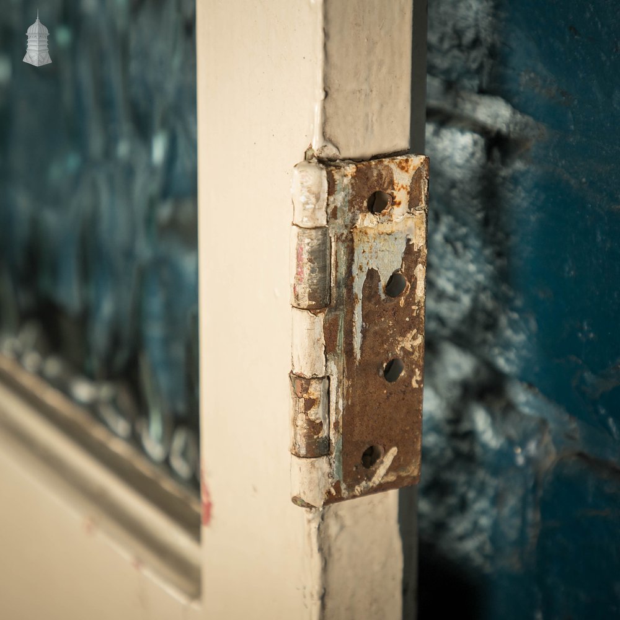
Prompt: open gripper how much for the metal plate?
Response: Around 3.8 cm.

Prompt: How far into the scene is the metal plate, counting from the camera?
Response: Around 41.1 cm.

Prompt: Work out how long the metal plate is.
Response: Around 10.0 cm.

